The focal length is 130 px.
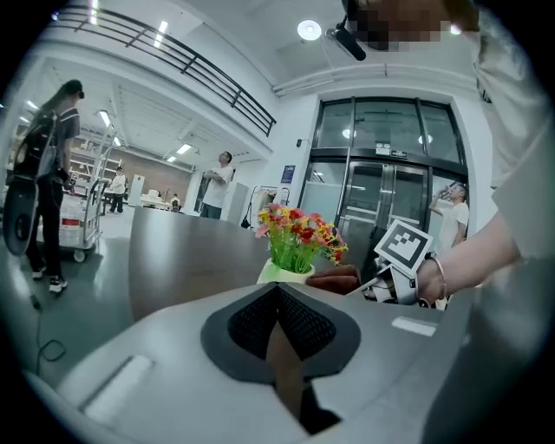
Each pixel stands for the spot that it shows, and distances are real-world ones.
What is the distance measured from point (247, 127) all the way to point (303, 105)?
5.842ft

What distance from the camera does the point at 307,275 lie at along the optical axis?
0.219 m

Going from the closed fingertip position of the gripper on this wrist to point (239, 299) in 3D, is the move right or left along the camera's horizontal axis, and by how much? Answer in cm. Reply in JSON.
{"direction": "left", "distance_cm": 3.3}

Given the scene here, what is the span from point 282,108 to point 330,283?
4559 millimetres

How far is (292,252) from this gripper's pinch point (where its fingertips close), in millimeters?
120

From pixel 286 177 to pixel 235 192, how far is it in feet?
4.385

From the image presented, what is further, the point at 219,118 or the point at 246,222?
the point at 246,222

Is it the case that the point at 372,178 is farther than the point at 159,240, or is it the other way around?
the point at 372,178

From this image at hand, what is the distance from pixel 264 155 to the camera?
315.6cm

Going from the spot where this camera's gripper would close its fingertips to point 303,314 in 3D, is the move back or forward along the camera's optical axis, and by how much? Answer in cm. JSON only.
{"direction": "back", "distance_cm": 3.9}

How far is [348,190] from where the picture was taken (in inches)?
96.60

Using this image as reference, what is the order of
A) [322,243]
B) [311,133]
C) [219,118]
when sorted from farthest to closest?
[311,133], [219,118], [322,243]

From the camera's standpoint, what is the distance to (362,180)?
232.5cm

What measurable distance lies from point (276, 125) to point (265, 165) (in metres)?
1.288

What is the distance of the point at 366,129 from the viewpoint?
2.322m

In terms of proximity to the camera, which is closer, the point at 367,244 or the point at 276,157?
the point at 367,244

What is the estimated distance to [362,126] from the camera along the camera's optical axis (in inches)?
93.19

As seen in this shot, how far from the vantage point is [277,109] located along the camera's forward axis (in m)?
3.241

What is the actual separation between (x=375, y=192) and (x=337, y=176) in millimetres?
859

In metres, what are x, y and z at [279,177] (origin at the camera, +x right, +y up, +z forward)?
(0.053, 1.000, 2.988)

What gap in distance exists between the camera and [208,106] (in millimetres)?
1750

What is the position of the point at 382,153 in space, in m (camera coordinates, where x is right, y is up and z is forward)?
(2.049, 1.302, 1.977)

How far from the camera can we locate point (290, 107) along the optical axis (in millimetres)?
3069

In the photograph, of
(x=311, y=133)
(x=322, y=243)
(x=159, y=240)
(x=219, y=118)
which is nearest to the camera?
(x=322, y=243)

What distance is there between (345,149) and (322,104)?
178.4cm

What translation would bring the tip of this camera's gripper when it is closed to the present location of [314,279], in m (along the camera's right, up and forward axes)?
(0.056, -0.051, 0.101)

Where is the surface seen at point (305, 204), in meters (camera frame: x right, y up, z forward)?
(0.648, 0.360, 2.951)
